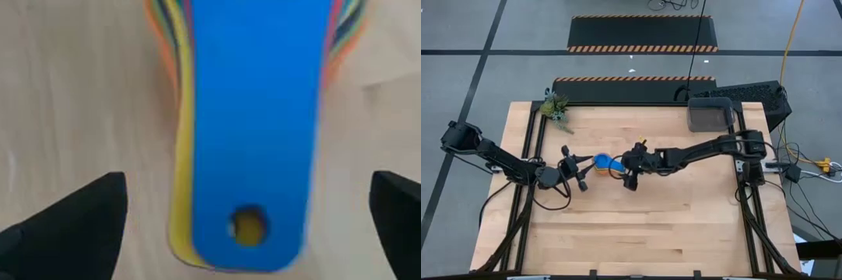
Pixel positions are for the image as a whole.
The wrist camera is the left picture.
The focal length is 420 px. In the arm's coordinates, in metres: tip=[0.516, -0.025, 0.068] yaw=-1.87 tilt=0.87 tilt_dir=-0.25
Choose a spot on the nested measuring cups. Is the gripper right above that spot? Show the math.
Nested measuring cups: pixel (245, 75)
Spot straight below the gripper: (246, 191)
Offset right in the picture ≈ 0.001 m
Offset up in the picture ≈ 0.032 m
Picture right, in the arm's axes = (cos(yaw), sin(yaw)) = (cos(-1.87), sin(-1.87)) = (-0.295, -0.956)
Picture up, in the arm's axes = (-sin(yaw), cos(yaw)) = (0.956, -0.295)
Move = offset right × picture right + offset up × picture up = 0.001 × (-0.295, -0.956) + 0.032 × (0.956, -0.295) = (0.030, -0.010) m
Target = tip + move = (0.516, -0.025) + (0.030, -0.010) = (0.546, -0.035) m
Distance to move = √(0.030² + (-0.010)²) = 0.032 m
Lined up (within 0.02 m)? 0.032 ≥ 0.02, so no
